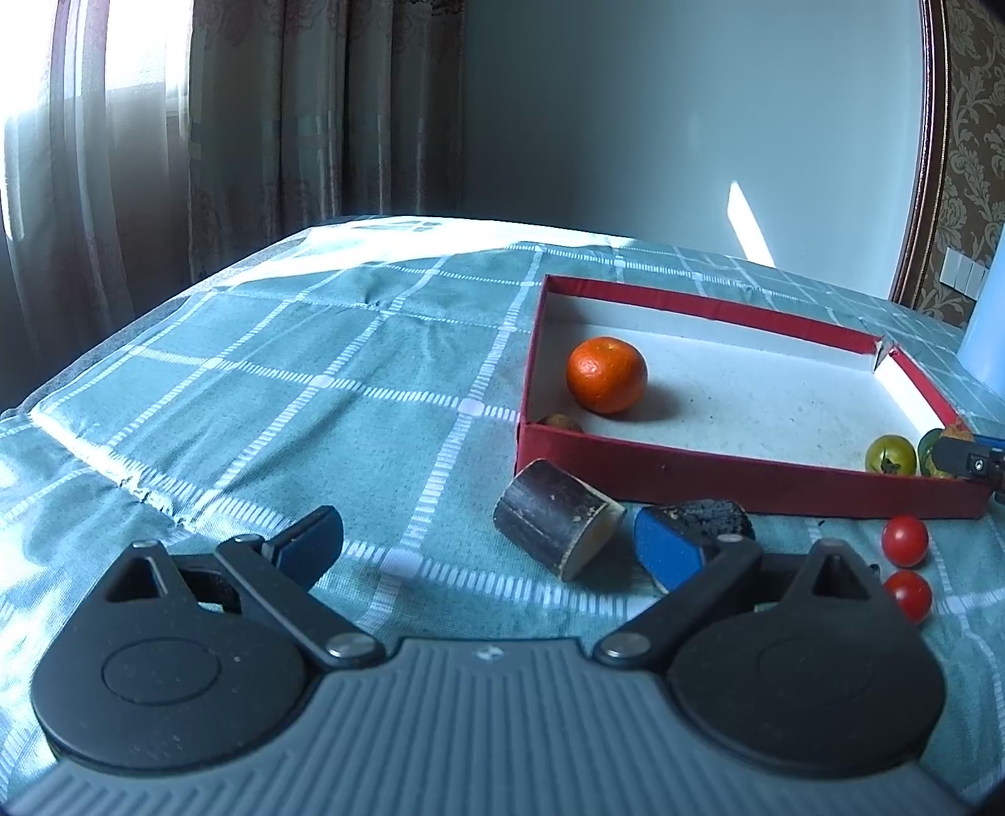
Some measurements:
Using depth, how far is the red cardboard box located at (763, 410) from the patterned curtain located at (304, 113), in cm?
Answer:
86.0 cm.
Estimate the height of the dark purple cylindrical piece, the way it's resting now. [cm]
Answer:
3.1 cm.
